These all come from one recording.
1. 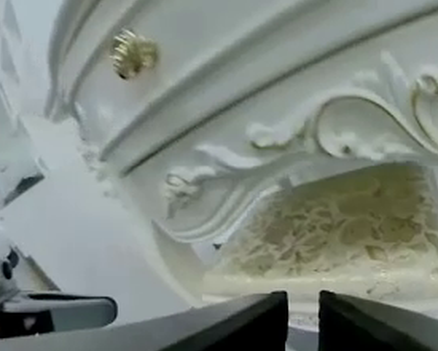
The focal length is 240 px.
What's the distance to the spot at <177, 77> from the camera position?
15.9 centimetres from the camera.
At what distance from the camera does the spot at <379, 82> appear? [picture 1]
9.6 centimetres, roughly.
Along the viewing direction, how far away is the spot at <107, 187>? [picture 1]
Somewhere near 38.2 centimetres.
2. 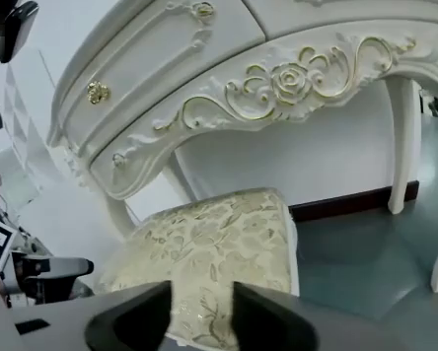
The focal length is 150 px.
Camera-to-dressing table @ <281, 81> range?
About 14.2 centimetres.
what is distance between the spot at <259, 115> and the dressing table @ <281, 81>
Just about 4.2 centimetres.
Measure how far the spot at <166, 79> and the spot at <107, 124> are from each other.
About 11.4 centimetres apart.
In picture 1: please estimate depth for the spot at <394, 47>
8.5 centimetres or so.
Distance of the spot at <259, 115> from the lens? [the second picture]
It's 16.5 centimetres away.
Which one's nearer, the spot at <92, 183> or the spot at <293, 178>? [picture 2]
The spot at <92, 183> is nearer the lens.
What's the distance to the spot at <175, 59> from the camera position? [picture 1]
The camera is 15.4 centimetres from the spot at <175, 59>.
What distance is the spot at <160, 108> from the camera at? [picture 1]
That's 18.3 centimetres.
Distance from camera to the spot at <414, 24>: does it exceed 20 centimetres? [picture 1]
Nope.
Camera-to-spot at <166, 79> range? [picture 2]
About 16.5 centimetres.
